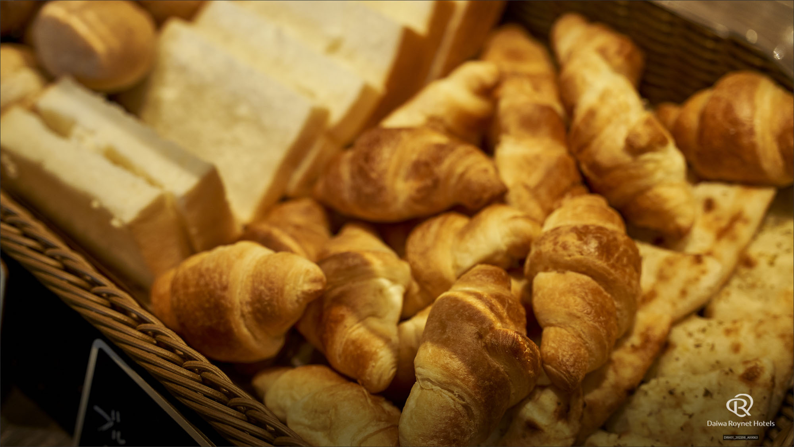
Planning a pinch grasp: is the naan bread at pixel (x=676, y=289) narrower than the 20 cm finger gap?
yes
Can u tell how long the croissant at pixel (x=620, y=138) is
12.0 cm
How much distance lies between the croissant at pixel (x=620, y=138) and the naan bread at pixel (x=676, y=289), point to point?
7.5 cm
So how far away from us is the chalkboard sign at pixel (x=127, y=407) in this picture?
28.1 cm
